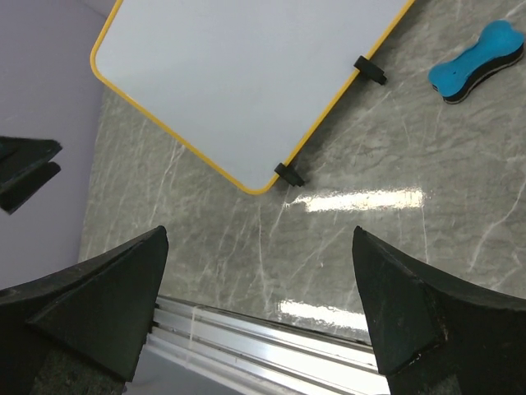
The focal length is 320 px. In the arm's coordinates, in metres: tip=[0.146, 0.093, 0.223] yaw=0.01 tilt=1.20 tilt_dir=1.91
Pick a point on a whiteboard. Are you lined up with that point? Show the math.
Whiteboard: at (240, 77)
Spot straight below the gripper: (410, 249)
Error right in the image ≈ -0.145 m
Error up in the image ≈ 0.197 m
Image right, in the arm's axes = (cos(yaw), sin(yaw)) = (cos(0.01), sin(0.01)) = (1.000, 0.010)
Image up, in the arm's axes = (-sin(yaw), cos(yaw)) = (-0.010, 1.000)
Move = error right × image right + error up × image up = -0.145 × (1.000, 0.010) + 0.197 × (-0.010, 1.000) = (-0.147, 0.196) m
Goal = tip + move = (0.146, 0.093) + (-0.147, 0.196) = (-0.001, 0.289) m
Length of the move = √((-0.147)² + 0.196²) = 0.245 m
Lined up (within 0.02 m)? 0.245 ≥ 0.02, so no
